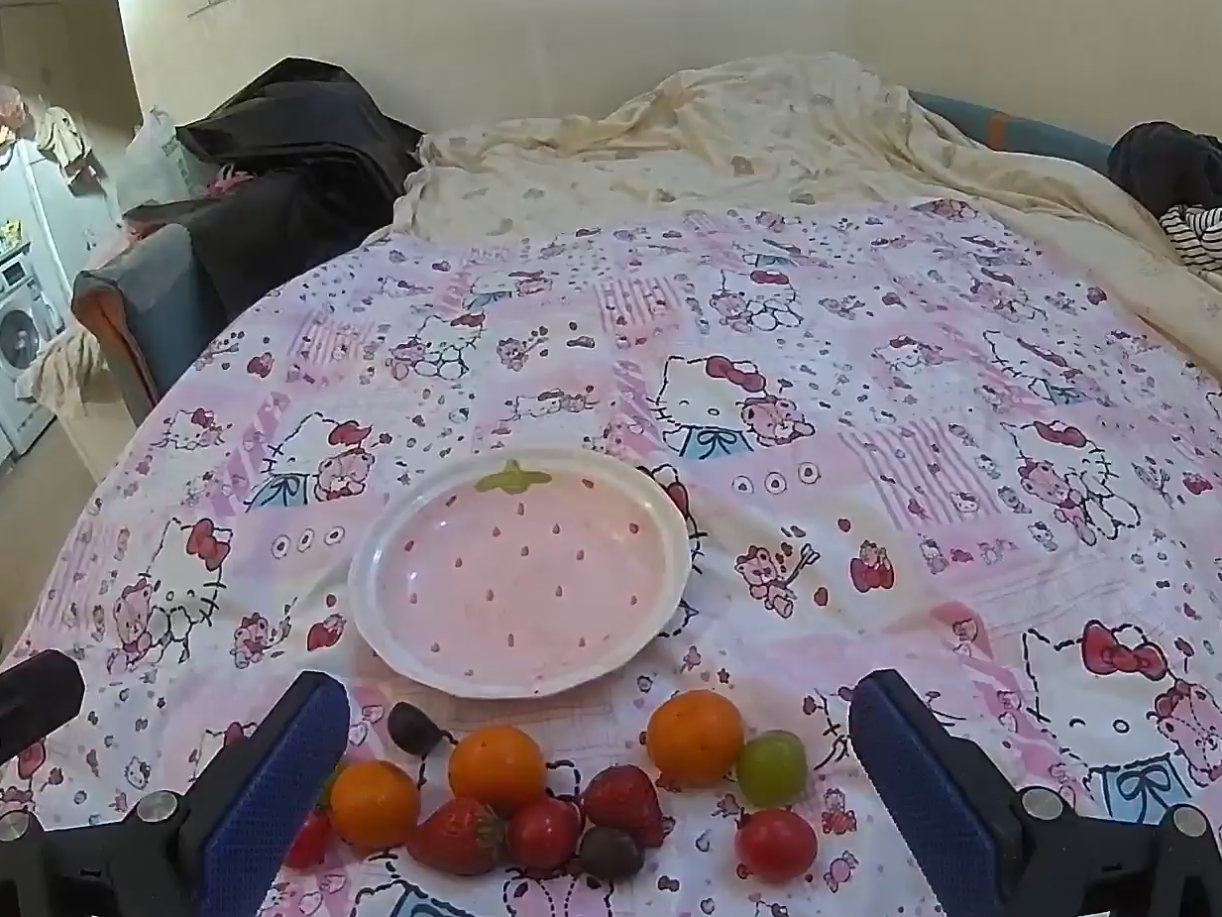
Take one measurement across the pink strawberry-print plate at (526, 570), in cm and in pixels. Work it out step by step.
Real size ≈ 19.7 cm
Opposite edges: (349, 579), (689, 567)
Size in pixels = √((689 − 349)² + (579 − 567)²) = 340 px
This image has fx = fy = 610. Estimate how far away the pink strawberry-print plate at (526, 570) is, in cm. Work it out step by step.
Distance = focal length × real size ÷ size in pixels = 610 × 19.7 ÷ 340 = 35.3 cm
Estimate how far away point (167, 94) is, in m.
1.08
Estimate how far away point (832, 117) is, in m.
1.15
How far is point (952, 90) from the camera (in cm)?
101.6
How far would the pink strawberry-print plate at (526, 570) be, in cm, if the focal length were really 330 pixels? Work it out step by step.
Distance = focal length × real size ÷ size in pixels = 330 × 19.7 ÷ 340 = 19.1 cm
